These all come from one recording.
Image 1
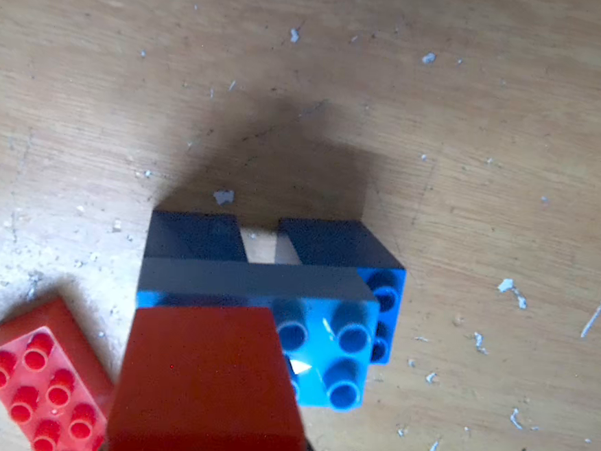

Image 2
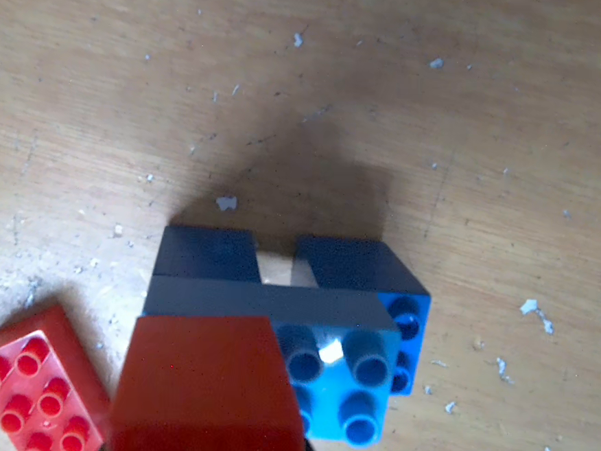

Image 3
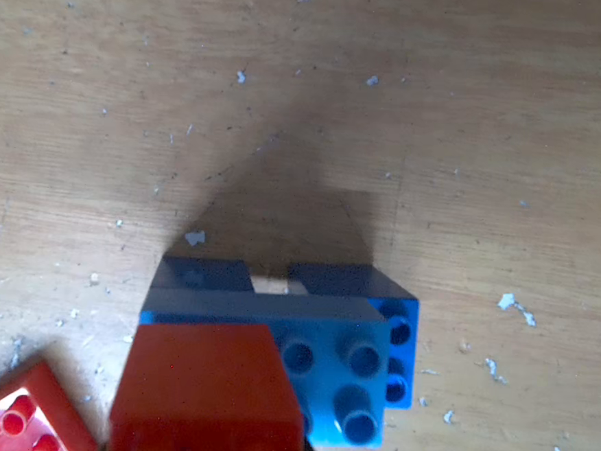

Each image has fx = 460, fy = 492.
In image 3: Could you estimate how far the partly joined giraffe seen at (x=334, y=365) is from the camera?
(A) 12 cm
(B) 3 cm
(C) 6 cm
(A)
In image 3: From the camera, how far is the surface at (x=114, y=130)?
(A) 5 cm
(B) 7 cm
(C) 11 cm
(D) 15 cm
(D)
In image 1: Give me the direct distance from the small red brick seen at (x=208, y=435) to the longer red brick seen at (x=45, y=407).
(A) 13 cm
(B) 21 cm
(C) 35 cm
(A)
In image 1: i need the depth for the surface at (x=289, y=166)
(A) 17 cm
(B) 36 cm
(A)
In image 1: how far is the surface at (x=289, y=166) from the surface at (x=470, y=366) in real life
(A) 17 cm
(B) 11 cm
(B)
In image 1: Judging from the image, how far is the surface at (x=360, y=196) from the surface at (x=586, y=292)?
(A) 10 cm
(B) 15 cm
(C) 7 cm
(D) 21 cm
(A)
